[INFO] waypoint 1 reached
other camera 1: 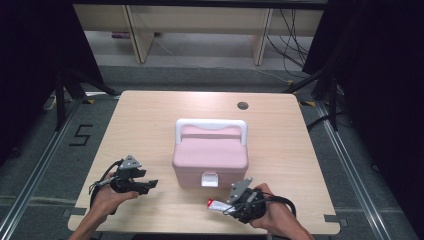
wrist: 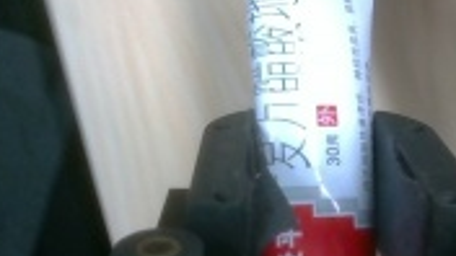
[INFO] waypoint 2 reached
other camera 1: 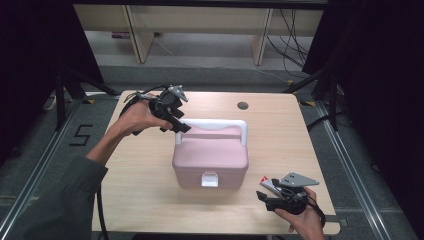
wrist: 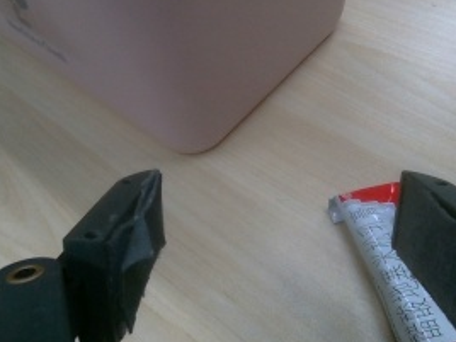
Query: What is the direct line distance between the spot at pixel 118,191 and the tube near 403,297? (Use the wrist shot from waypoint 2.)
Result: Close to 10.2 cm.
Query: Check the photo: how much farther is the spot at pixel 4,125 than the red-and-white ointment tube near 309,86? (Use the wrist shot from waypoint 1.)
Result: By about 14.5 cm.
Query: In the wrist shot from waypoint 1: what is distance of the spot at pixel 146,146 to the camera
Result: Maybe 15.5 cm.
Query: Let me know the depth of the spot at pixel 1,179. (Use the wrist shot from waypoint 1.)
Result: Roughly 23.0 cm.
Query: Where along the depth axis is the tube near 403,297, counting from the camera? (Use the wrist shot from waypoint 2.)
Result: It's about 12.5 cm away.
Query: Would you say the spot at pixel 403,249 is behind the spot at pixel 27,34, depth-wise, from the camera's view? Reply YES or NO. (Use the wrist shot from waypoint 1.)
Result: NO
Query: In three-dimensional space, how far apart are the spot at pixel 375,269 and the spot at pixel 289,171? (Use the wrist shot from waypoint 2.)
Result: 6.1 cm or so.
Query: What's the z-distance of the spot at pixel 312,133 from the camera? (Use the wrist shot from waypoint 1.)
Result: That's 8.8 cm.
